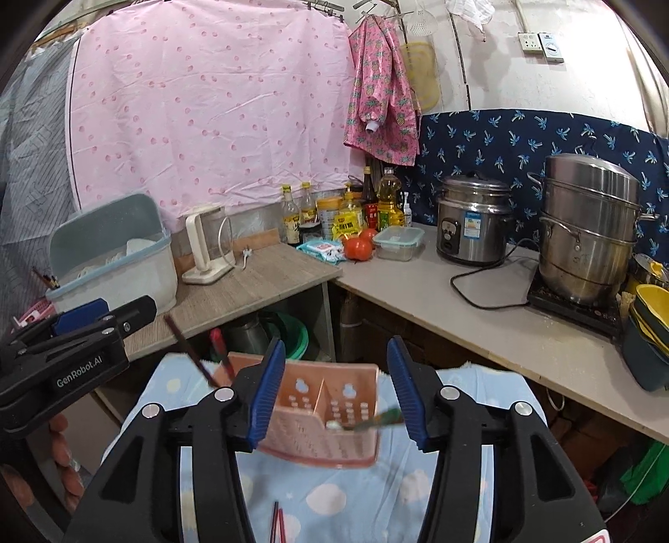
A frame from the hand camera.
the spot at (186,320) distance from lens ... 54 centimeters
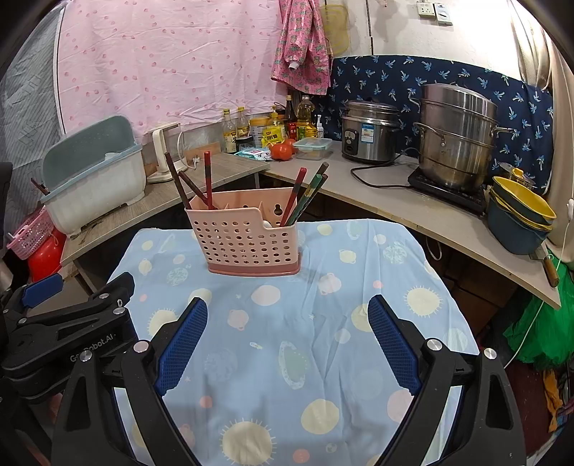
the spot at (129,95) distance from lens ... 57 centimeters
